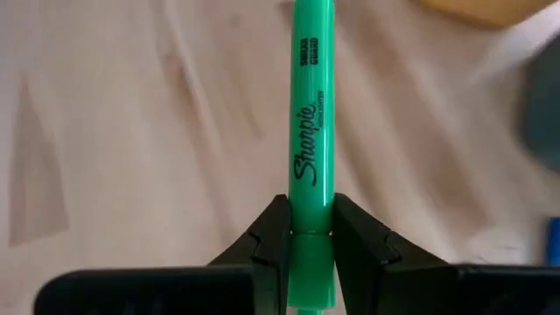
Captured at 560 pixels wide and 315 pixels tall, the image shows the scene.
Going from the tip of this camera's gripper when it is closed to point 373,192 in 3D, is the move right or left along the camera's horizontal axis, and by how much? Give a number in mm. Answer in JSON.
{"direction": "right", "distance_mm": 51}

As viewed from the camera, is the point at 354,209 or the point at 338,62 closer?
the point at 354,209

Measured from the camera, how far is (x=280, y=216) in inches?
3.35

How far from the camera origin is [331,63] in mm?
104

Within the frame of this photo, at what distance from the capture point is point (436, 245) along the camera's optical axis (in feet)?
0.63

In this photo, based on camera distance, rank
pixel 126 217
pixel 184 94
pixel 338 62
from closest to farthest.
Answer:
pixel 126 217 → pixel 184 94 → pixel 338 62

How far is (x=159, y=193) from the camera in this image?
0.18 metres

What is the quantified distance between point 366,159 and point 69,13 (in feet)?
0.80

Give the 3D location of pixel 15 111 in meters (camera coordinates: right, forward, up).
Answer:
(-0.175, 0.182, 0.030)

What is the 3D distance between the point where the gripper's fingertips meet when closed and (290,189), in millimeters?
16

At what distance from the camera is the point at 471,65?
243 millimetres

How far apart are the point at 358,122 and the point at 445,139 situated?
0.07 m

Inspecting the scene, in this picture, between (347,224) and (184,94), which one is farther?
(184,94)

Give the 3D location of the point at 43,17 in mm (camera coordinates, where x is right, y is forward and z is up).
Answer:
(-176, 204, 102)

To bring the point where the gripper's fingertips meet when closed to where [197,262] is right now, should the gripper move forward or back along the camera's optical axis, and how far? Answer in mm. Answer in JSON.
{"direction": "forward", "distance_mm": 61}

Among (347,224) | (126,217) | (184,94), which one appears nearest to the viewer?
(347,224)

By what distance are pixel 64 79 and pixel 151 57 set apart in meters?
0.06

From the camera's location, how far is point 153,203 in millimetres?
177

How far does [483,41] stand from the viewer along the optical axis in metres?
0.25

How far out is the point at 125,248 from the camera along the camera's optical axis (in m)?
0.17

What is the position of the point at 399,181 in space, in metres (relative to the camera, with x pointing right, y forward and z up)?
(0.082, 0.203, -0.017)

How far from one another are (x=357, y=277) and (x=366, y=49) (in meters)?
0.21

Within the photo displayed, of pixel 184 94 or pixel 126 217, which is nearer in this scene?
pixel 126 217

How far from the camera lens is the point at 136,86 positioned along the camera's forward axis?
0.20m

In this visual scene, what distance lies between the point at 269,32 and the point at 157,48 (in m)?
0.09

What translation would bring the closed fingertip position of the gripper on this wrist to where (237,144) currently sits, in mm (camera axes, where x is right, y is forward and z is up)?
(-43, 86, 28)

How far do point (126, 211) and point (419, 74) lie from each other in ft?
0.79
